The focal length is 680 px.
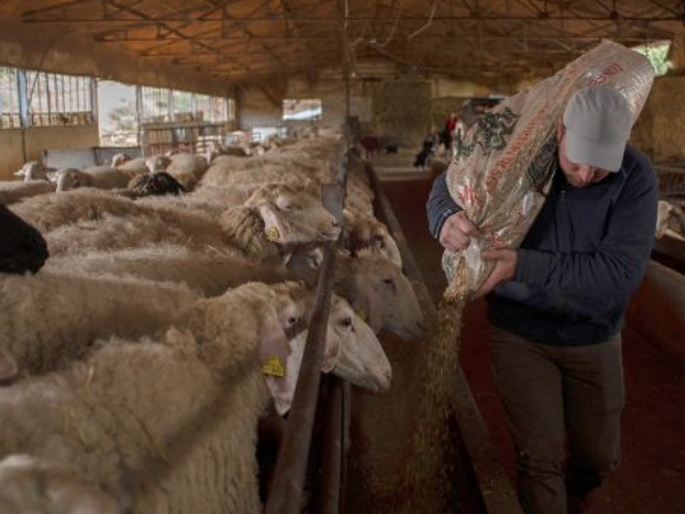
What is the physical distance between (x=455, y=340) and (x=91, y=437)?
1.64m

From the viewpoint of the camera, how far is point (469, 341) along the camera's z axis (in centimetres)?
573

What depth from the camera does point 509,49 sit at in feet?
81.7

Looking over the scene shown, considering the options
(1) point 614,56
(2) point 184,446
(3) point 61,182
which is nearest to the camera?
(2) point 184,446

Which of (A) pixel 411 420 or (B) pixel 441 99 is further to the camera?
(B) pixel 441 99

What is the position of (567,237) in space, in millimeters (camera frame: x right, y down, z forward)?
(776, -68, 2302)

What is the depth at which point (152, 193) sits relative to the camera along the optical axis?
626 cm

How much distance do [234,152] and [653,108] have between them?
28.3ft

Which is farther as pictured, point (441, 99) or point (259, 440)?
point (441, 99)

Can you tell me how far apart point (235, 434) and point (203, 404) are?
26 centimetres

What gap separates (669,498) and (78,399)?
2876mm

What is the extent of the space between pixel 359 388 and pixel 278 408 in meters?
2.11

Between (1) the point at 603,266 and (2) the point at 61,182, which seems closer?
(1) the point at 603,266

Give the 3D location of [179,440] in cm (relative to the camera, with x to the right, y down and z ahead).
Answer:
(-43, 49, 182)

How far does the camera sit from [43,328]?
242 cm

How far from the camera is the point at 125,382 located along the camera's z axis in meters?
1.79

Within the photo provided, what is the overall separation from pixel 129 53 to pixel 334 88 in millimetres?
19434

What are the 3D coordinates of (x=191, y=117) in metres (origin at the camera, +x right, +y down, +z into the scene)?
(-6.04, -5.60, 27.46)

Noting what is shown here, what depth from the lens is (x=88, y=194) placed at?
4.71m

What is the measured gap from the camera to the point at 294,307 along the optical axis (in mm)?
2576

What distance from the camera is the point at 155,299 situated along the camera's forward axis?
8.64 feet

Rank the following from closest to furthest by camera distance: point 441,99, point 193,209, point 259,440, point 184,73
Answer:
point 259,440
point 193,209
point 184,73
point 441,99

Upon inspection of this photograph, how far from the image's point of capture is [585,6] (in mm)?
16611
